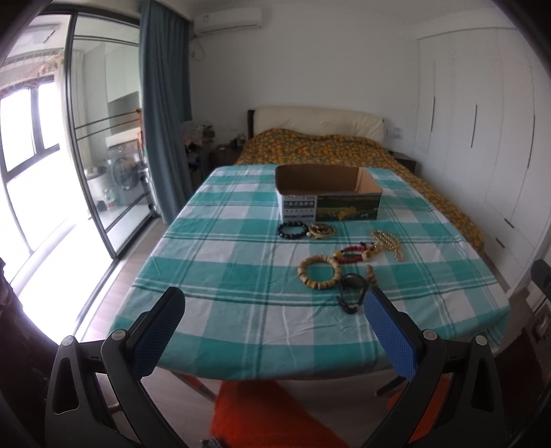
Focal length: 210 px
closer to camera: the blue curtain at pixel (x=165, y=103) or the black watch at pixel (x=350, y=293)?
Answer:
black watch
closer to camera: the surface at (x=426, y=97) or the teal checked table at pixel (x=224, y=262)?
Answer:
teal checked table at pixel (x=224, y=262)
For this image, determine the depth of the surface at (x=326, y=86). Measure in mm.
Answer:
2172
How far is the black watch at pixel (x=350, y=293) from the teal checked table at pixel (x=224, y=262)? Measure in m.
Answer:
0.259
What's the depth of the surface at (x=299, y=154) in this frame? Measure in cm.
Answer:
212.7
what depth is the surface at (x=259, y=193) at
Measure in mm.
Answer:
708
